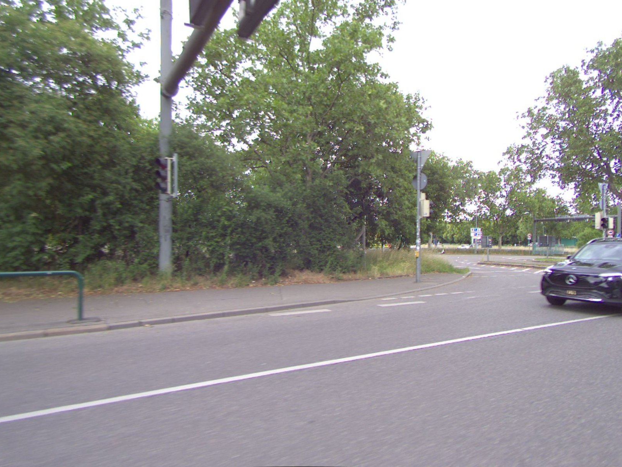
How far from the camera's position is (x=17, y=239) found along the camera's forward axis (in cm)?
902

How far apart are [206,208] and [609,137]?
27.1 metres

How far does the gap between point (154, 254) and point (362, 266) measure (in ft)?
25.7

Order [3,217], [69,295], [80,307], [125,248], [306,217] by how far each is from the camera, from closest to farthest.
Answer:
[80,307] < [69,295] < [3,217] < [125,248] < [306,217]

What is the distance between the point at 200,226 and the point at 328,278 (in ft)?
14.9

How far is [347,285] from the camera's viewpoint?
467 inches

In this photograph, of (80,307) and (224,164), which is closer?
(80,307)

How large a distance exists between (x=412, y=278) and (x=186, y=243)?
8.03 m

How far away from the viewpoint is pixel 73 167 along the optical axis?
1004 centimetres

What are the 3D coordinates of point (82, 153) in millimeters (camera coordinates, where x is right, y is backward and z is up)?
(-5907, -9782, 1984)

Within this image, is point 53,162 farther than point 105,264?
No

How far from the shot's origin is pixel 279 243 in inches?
500

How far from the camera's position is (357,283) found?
12336mm

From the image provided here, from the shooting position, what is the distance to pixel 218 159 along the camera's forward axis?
1188 cm

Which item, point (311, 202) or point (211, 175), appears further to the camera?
point (311, 202)

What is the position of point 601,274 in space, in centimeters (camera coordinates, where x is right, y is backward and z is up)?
(670, -894, -90)

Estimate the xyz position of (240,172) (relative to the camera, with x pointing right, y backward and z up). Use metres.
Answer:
(-2.13, -11.48, 1.77)

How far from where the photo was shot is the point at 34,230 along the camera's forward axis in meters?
9.12

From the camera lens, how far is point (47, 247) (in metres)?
11.2

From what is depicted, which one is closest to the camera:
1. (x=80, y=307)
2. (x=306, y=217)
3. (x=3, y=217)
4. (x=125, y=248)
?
(x=80, y=307)

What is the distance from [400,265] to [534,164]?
21297mm

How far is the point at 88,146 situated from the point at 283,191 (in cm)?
579

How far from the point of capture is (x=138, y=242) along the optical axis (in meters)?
10.7
